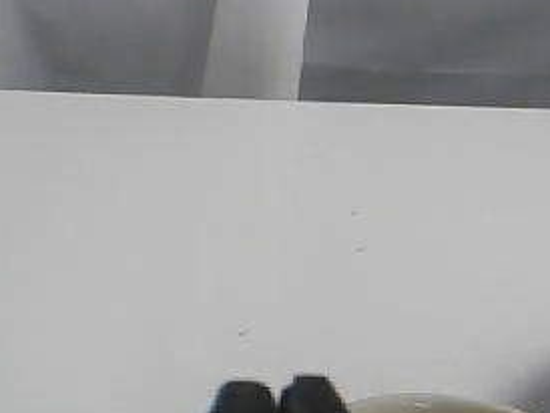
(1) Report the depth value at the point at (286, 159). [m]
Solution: 0.587 meters
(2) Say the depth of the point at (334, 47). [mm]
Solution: 757 millimeters
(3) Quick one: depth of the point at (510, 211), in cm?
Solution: 55.3 centimeters
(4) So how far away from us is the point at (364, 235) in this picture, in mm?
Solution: 518 millimeters
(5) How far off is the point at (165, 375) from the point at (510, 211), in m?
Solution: 0.236 meters
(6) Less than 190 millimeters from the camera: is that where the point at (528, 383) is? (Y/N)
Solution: N
